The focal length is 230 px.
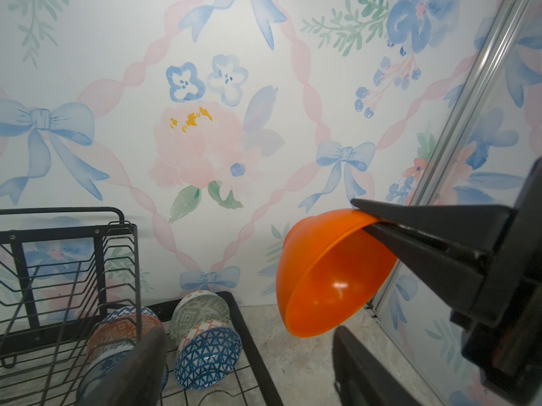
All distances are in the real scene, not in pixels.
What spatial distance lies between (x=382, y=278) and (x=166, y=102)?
39.0 cm

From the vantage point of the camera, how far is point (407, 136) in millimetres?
557

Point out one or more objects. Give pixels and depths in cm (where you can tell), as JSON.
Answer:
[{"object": "plain orange bowl", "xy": [326, 274], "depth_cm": 22.1}, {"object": "black wire dish rack", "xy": [45, 210]}]

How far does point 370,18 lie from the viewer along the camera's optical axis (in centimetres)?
43.7

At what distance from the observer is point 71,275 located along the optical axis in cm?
41.8

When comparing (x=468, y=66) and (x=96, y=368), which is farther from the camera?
(x=468, y=66)

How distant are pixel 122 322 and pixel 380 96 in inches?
24.46

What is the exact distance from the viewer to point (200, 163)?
429 mm

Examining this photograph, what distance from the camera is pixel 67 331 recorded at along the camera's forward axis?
358 mm

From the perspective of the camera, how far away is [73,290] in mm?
380

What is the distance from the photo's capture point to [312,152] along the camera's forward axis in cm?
49.9

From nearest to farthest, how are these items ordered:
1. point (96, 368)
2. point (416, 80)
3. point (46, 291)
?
1. point (96, 368)
2. point (46, 291)
3. point (416, 80)

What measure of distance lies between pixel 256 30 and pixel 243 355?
555 millimetres

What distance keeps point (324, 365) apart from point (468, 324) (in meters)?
0.448

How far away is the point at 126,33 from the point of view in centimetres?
32.5

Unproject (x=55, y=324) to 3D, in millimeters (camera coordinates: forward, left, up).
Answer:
(341, 362, -191)

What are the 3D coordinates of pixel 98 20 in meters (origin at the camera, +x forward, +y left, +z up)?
(0.309, 0.248, 0.245)

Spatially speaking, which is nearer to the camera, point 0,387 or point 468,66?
point 0,387
